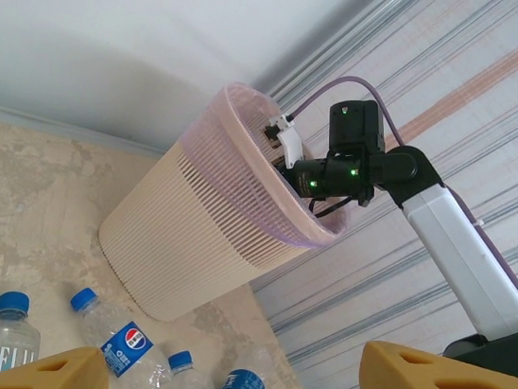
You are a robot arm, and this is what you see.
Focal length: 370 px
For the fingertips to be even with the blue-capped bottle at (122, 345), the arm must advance 26.1 cm.
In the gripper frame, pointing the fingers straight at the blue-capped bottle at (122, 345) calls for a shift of 12.8 cm to the left and 25.1 cm down.
